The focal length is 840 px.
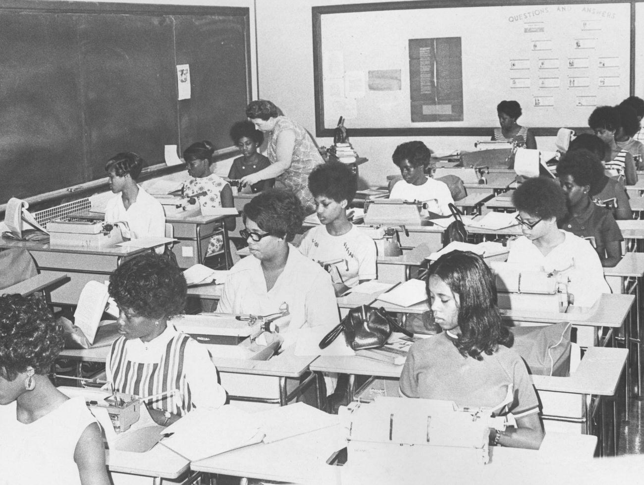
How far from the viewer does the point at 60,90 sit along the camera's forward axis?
588 cm

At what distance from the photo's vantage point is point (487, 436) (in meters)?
2.04

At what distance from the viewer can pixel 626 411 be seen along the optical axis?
4.01m

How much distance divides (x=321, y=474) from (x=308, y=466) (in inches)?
3.2

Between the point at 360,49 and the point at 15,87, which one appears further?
the point at 360,49

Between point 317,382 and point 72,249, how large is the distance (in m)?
2.21

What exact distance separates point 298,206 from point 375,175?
5.44 m

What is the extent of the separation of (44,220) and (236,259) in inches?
54.8

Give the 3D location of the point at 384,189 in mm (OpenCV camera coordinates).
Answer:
(503, -429, 6832)

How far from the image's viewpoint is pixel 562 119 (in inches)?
326

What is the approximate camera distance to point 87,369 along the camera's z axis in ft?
15.4

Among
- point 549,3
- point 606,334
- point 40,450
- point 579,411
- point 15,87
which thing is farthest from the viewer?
point 549,3

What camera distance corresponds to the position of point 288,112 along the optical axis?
361 inches

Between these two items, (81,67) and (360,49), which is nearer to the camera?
(81,67)

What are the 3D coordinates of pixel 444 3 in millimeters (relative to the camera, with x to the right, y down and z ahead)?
(1217, -2385, 8422)

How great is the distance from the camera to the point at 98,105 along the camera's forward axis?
20.7 feet

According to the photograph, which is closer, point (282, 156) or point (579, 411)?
point (579, 411)

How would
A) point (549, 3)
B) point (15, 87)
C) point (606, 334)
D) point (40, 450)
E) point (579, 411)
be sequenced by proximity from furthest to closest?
1. point (549, 3)
2. point (15, 87)
3. point (606, 334)
4. point (579, 411)
5. point (40, 450)

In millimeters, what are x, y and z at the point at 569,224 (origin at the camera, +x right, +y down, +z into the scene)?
(1317, -95, 4496)

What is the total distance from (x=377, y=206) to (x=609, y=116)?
8.63 feet

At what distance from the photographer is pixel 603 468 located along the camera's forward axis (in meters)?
2.13

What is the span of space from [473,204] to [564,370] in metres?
3.15

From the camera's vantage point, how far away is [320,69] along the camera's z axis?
8977 mm
